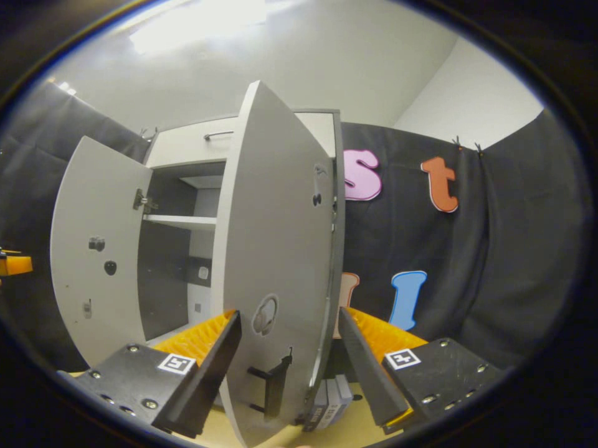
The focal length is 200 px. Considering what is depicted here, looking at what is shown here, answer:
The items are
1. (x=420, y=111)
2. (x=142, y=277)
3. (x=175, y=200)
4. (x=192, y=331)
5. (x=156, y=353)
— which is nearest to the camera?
(x=156, y=353)

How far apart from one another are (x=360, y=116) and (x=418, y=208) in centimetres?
184.7

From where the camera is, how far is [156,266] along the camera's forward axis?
0.497 metres

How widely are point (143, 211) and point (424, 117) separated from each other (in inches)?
87.97

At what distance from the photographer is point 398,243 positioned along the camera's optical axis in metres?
0.694

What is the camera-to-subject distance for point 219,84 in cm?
127.7

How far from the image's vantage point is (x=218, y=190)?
2.371 feet

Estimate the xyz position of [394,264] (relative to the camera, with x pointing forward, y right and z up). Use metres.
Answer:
(0.688, 0.366, -0.173)

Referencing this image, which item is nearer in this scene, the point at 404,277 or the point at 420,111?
the point at 404,277

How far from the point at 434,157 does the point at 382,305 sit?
2.499 ft

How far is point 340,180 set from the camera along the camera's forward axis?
1.310 ft

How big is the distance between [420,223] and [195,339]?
815mm

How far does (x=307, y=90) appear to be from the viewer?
157.5cm

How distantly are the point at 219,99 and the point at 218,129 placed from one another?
1598 millimetres

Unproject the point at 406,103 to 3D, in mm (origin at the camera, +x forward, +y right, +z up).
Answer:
(1601, 1213, 1507)

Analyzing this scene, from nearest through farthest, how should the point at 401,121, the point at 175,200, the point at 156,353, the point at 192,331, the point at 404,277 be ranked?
the point at 156,353 → the point at 192,331 → the point at 175,200 → the point at 404,277 → the point at 401,121

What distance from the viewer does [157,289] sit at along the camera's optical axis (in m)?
0.493

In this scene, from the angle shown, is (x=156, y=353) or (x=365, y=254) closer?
(x=156, y=353)

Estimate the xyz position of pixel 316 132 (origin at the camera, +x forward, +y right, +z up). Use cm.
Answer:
(42.3, 4.4, 24.2)

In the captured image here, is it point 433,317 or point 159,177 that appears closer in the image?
point 159,177

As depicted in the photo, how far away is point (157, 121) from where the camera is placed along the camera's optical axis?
1.497 m

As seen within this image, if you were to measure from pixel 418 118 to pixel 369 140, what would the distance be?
1.428m

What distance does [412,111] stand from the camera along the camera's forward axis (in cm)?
159.7
